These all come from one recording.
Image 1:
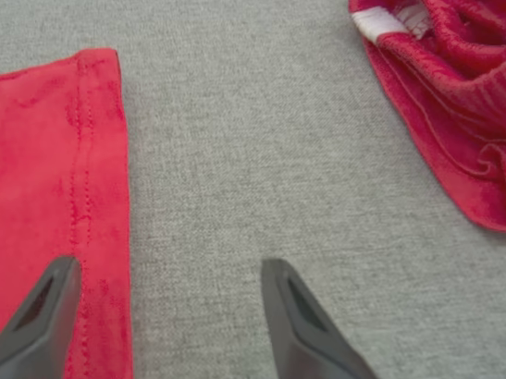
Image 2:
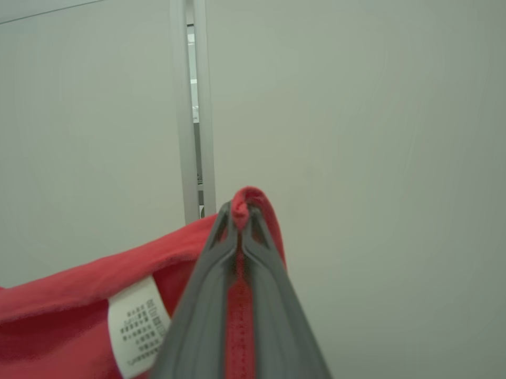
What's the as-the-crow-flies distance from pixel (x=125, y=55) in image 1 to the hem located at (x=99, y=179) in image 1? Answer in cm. around 7.7 centimeters
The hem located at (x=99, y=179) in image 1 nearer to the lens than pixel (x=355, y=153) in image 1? yes
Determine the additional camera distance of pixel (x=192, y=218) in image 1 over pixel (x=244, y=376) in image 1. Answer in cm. around 3.0 centimeters
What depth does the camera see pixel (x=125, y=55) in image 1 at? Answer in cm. around 19.3 centimeters
